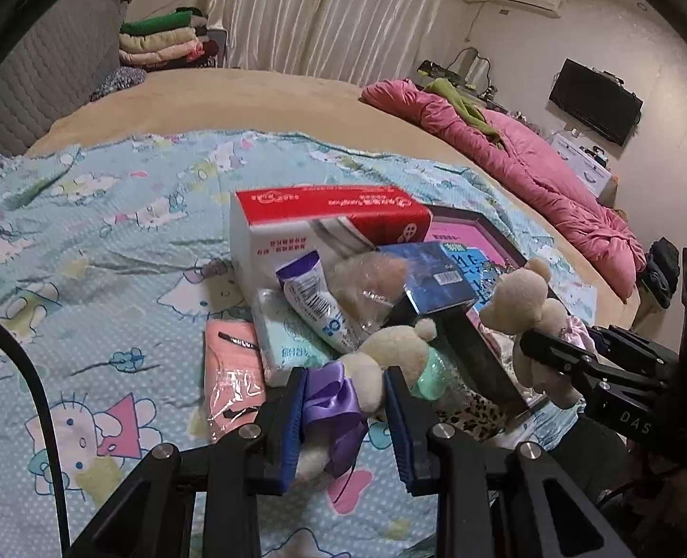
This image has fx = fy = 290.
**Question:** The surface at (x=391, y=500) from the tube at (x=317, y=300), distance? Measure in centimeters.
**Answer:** 15.1 cm

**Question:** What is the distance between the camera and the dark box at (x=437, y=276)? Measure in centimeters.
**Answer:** 24.4 cm

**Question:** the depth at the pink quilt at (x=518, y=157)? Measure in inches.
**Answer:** 35.7 in

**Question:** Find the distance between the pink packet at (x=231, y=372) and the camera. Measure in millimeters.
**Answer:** 178 mm

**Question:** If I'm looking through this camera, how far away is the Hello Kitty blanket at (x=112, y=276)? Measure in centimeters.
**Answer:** 21.9 cm

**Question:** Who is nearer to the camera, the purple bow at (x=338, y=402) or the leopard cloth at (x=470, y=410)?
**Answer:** the purple bow

